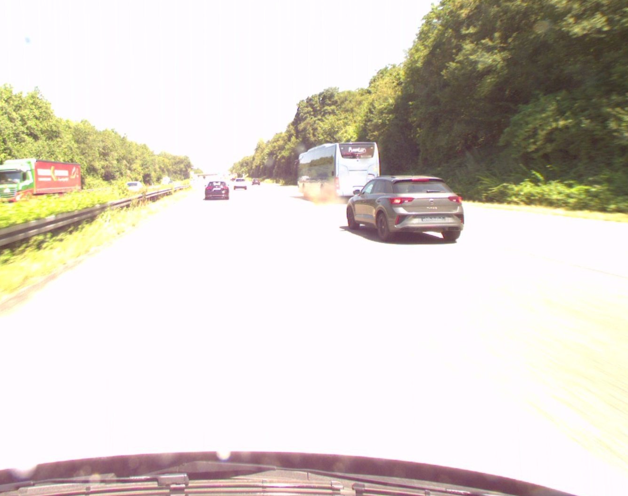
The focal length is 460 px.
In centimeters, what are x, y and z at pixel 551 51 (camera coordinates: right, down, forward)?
(1306, -1120, 2807)

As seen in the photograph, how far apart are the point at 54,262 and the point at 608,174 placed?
22.8 m

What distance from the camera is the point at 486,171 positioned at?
30.5m

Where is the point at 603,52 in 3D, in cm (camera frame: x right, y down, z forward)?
(1573, -1108, 2844)

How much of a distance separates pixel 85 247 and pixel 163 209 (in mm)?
13375

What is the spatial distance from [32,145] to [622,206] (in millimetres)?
66018

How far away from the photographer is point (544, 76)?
2801cm

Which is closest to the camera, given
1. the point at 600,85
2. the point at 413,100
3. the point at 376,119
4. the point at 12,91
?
the point at 600,85

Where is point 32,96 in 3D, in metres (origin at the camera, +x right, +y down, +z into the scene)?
(-46.90, -24.65, 65.67)

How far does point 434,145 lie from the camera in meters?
39.5

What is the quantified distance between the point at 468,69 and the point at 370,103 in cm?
2444

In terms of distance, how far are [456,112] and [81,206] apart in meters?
32.4

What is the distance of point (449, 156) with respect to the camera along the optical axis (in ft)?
128

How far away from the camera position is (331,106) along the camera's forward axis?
7907 centimetres

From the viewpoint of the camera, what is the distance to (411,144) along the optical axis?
44.0 m

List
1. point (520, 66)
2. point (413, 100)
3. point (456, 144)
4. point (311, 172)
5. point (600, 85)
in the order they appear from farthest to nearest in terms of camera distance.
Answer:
point (413, 100) > point (456, 144) > point (311, 172) > point (520, 66) > point (600, 85)

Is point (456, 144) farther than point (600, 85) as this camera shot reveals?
Yes

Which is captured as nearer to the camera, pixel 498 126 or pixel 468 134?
pixel 498 126

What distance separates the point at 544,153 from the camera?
85.8 feet

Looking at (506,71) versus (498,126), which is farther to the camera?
(498,126)

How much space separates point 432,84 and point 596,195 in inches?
778

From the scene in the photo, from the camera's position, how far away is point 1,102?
5495cm

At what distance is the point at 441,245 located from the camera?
10964 mm
